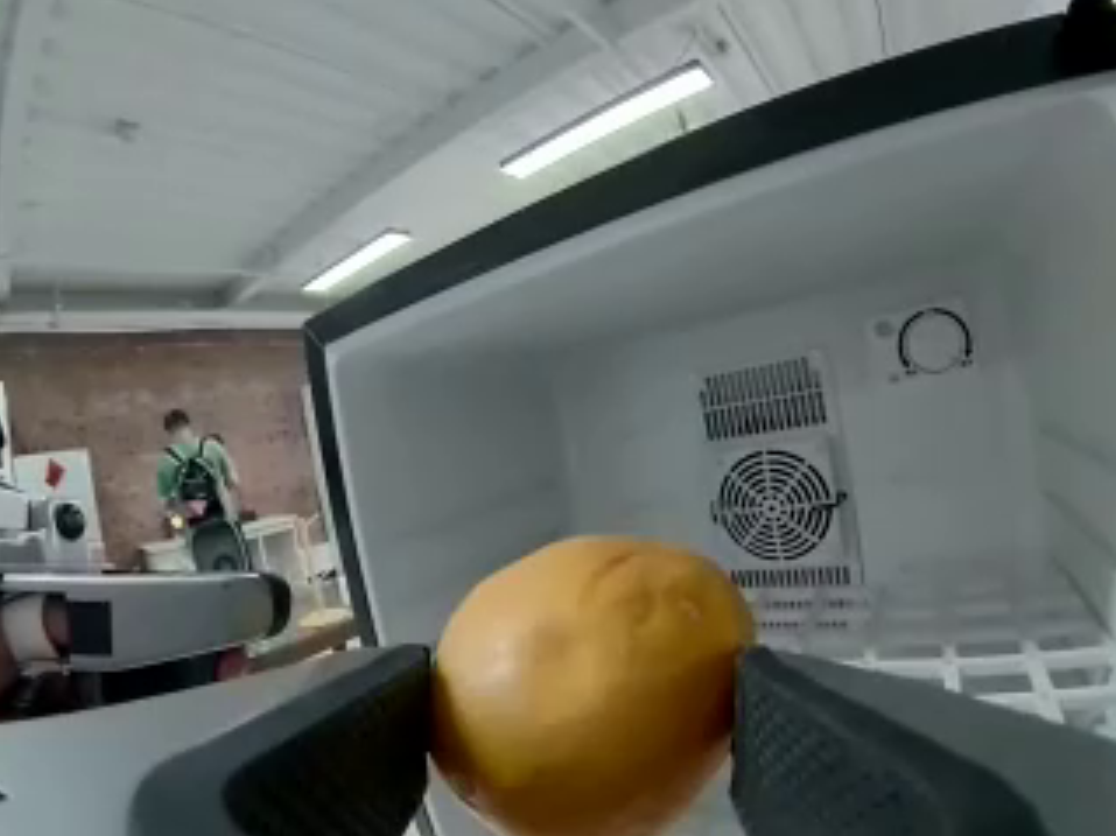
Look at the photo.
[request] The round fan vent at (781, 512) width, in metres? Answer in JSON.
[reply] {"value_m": 0.083}
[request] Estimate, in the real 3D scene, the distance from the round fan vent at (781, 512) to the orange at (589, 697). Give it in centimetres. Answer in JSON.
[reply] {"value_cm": 30.3}
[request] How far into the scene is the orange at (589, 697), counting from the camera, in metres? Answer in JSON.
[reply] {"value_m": 0.084}
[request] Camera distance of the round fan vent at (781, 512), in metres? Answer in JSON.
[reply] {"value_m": 0.350}
